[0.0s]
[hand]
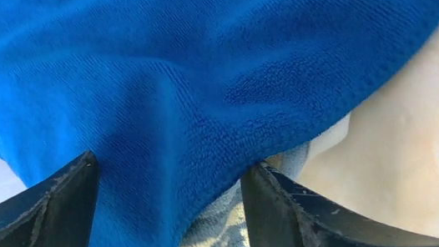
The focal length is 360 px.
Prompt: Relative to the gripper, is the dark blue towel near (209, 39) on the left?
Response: No.

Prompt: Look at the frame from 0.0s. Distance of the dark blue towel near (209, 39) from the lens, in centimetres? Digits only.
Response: 14.9

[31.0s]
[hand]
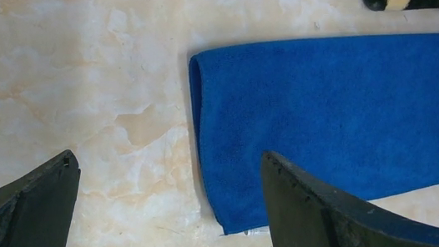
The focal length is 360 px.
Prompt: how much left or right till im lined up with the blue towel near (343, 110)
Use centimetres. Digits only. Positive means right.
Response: 15.6

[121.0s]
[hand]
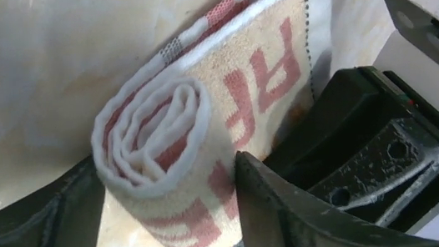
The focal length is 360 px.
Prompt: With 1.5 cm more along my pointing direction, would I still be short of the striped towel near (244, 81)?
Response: Yes.

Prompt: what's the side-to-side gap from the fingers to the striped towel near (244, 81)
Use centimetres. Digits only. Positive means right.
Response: 3.5

